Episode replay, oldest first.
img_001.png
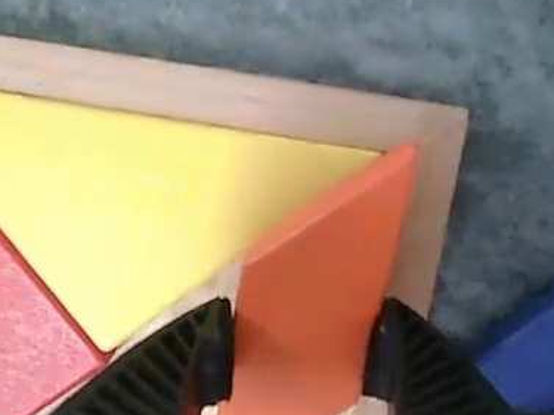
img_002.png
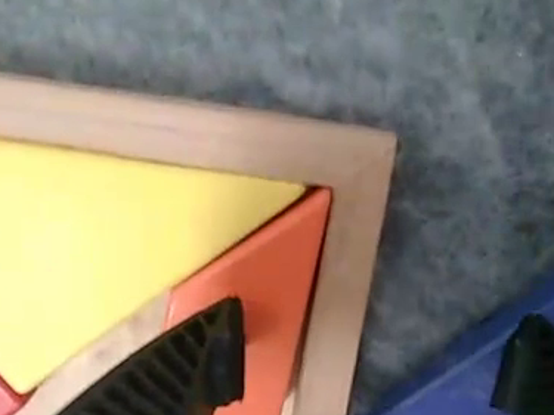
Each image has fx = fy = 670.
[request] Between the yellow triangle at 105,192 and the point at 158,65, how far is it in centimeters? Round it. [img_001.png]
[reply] About 3 cm.
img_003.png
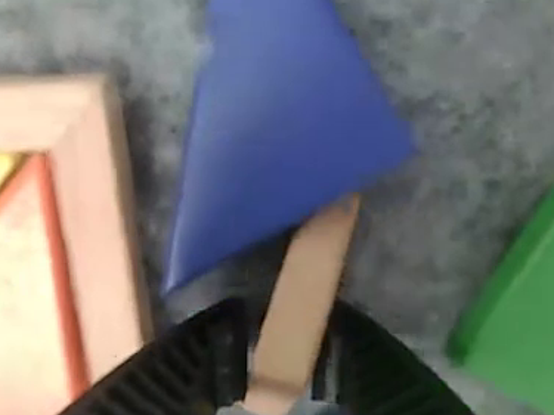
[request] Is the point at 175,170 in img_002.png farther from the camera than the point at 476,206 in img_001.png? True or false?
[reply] False.
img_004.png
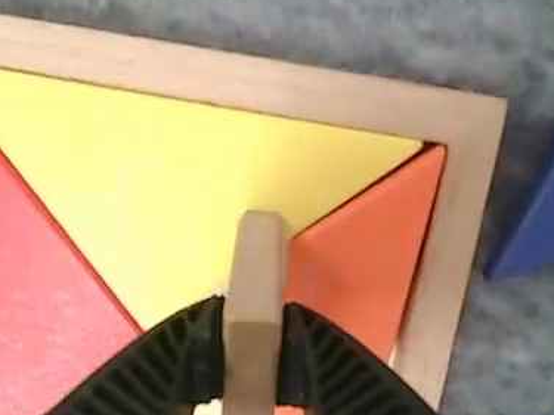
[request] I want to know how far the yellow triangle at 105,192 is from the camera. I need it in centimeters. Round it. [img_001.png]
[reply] About 13 cm.
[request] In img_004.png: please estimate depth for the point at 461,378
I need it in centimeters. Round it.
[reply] About 15 cm.
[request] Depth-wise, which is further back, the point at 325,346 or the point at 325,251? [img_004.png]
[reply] The point at 325,251.
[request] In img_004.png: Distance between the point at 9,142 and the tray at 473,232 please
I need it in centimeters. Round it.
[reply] About 10 cm.
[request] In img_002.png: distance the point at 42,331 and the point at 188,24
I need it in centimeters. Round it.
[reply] About 6 cm.
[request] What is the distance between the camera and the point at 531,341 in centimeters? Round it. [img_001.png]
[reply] About 14 cm.
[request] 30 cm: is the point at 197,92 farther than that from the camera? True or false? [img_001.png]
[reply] False.
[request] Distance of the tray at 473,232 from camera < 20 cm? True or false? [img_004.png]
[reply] True.
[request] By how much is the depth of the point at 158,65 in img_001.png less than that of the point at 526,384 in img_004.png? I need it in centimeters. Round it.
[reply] 2 cm.
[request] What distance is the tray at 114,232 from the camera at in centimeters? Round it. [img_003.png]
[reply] About 11 cm.
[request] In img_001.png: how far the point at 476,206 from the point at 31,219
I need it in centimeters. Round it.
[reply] About 9 cm.
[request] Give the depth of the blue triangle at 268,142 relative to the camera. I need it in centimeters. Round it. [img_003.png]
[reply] About 10 cm.
